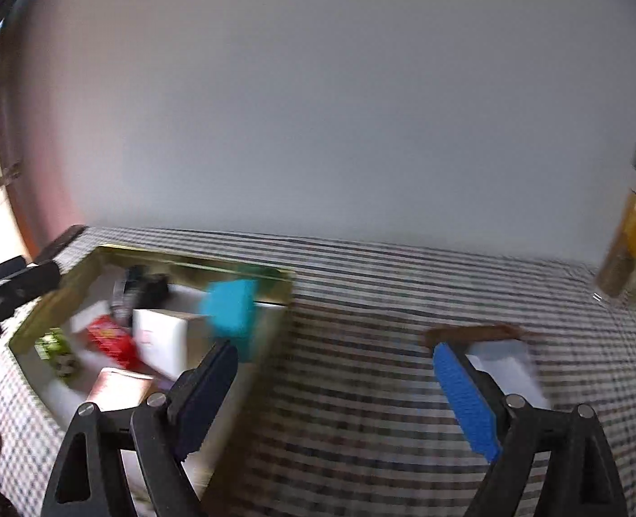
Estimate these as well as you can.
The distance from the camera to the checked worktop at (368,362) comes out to one hundred ninety millimetres.
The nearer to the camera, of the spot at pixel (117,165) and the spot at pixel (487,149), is the spot at pixel (487,149).
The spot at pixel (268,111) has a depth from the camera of two hundred ninety-seven millimetres.
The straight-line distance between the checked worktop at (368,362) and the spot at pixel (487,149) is two hundred sixty-four millimetres.
